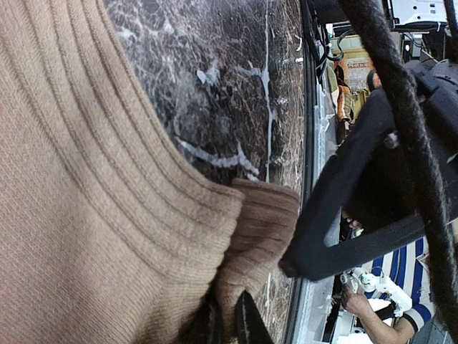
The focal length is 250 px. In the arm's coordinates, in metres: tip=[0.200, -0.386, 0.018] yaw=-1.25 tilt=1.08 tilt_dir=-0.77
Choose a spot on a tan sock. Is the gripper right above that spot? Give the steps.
Tan sock: at (266, 223)
Going straight down, the gripper lands at: (219, 300)
Error right in the picture ≈ 0.008 m
Error up in the picture ≈ 0.034 m
Picture right, in the arm's axes = (cos(yaw), sin(yaw)) = (cos(-1.25), sin(-1.25)) = (0.315, -0.949)
Picture up, in the arm's axes = (-sin(yaw), cos(yaw)) = (0.949, 0.315)
Move = error right * picture right + error up * picture up = 0.008 * (0.315, -0.949) + 0.034 * (0.949, 0.315) = (0.035, 0.003) m
New position = tip + move = (0.200, -0.386) + (0.035, 0.003) = (0.235, -0.383) m
Distance to move = sqrt(0.035^2 + 0.003^2) = 0.035 m
Lined up (within 0.02 m)? 0.035 >= 0.02, so no
